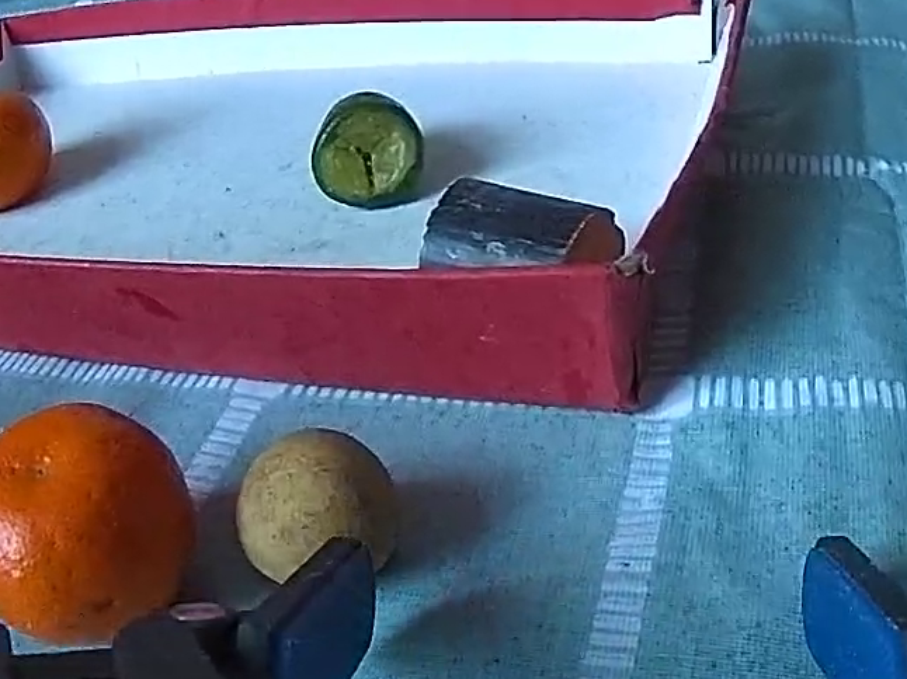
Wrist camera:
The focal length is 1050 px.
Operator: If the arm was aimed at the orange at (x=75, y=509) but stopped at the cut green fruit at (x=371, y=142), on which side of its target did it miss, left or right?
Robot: Right
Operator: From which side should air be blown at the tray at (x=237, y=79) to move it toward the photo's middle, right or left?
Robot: Left
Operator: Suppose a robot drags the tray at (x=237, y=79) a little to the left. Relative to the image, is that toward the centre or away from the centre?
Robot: Away from the centre
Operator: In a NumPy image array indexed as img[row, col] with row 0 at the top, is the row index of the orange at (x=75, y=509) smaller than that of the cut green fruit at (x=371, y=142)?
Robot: No
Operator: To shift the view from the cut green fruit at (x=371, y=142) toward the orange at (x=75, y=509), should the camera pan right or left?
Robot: Left
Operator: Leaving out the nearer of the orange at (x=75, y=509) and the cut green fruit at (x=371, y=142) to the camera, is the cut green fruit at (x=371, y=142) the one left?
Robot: Yes
